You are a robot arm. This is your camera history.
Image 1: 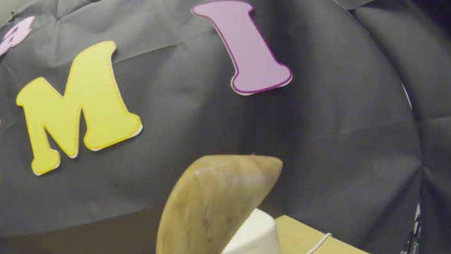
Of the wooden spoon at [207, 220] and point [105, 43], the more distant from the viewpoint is point [105, 43].
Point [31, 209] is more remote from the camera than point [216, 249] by 247 mm.
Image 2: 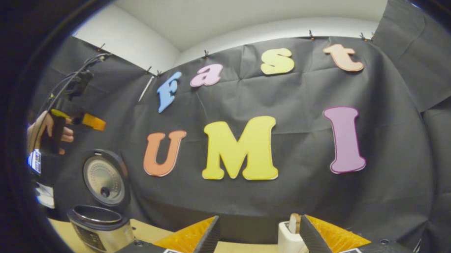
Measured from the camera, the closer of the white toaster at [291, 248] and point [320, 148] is the white toaster at [291, 248].
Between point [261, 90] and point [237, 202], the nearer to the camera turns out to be point [237, 202].
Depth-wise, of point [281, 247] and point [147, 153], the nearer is point [281, 247].
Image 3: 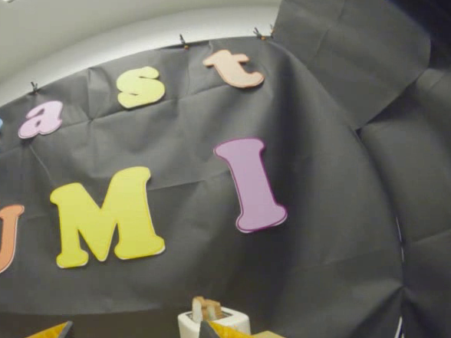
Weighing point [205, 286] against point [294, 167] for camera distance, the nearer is point [205, 286].
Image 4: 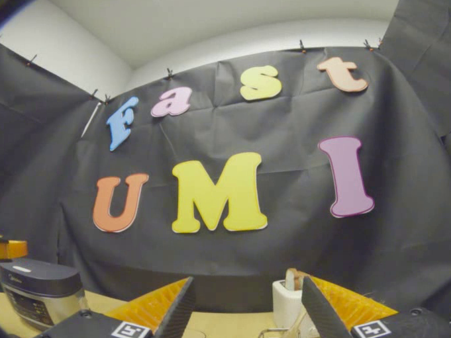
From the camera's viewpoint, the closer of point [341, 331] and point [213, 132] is point [341, 331].
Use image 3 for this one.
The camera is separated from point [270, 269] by 676 mm.
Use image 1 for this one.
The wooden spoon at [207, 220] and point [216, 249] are 15 mm apart.
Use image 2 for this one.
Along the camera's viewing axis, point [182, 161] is 795 mm out.
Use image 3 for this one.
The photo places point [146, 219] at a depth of 689 mm.
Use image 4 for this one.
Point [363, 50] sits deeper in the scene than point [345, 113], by 182 mm.
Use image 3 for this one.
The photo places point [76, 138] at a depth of 853 mm.
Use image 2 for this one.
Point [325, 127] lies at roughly 589 mm from the camera.
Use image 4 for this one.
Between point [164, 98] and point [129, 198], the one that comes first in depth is point [129, 198].
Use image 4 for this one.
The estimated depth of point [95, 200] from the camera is 870 mm.
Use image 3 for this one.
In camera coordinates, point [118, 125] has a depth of 909 mm.
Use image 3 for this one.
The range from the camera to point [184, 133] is 902 mm.
